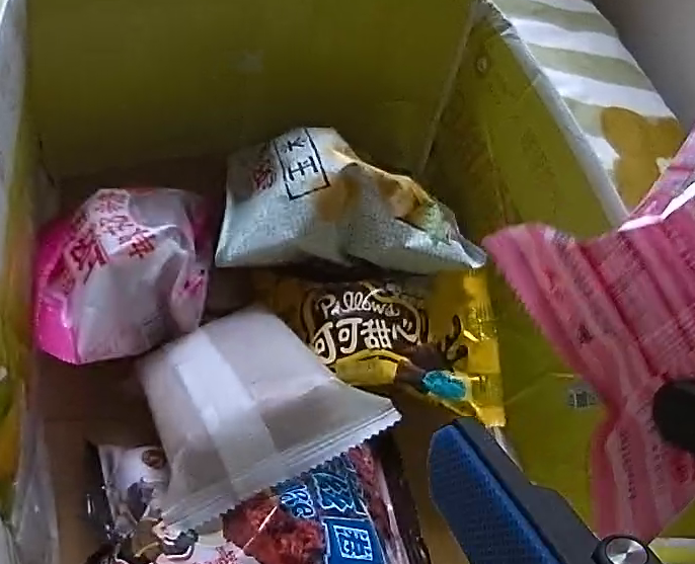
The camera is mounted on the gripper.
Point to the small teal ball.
The camera can't see the small teal ball from here.
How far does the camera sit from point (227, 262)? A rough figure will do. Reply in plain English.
About 0.28 meters from the camera.
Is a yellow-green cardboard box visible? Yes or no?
Yes
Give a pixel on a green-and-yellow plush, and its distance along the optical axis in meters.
I can't answer that: there isn't a green-and-yellow plush in the photo.
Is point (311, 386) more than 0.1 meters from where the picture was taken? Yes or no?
Yes
